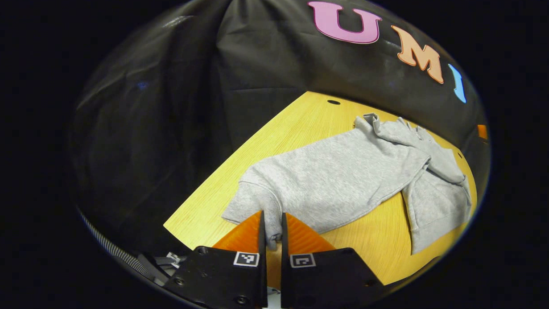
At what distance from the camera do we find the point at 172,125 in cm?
39.3

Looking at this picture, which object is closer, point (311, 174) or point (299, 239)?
point (299, 239)

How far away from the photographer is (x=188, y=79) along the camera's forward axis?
0.39m

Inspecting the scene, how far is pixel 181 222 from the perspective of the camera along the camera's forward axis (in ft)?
0.42

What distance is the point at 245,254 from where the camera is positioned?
0.06 metres

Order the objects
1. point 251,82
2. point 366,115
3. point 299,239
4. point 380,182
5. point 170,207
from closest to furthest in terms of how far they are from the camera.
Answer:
point 299,239 < point 380,182 < point 366,115 < point 170,207 < point 251,82

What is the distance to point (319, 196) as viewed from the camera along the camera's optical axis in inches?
6.22

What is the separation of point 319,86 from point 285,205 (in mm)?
672

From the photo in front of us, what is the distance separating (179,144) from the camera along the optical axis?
448mm

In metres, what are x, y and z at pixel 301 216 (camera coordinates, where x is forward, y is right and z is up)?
(0.139, 0.029, -0.075)

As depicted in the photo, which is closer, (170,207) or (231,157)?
(231,157)

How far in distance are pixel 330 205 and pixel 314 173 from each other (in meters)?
0.06

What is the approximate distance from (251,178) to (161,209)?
0.50 m

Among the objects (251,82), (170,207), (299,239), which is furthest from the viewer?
(251,82)

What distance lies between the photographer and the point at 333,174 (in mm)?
191

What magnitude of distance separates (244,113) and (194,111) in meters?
0.26

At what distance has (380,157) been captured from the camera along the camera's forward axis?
22.3 centimetres

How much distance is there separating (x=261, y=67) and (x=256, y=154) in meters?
0.53

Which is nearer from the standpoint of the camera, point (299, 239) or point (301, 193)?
point (299, 239)

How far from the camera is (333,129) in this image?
12.56 inches

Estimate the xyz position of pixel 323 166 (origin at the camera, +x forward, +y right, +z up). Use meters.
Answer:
(0.204, 0.073, -0.020)

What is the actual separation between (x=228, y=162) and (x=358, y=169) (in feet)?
0.69

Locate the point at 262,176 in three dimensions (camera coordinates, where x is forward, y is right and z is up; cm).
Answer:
(17.1, -1.4, -3.1)
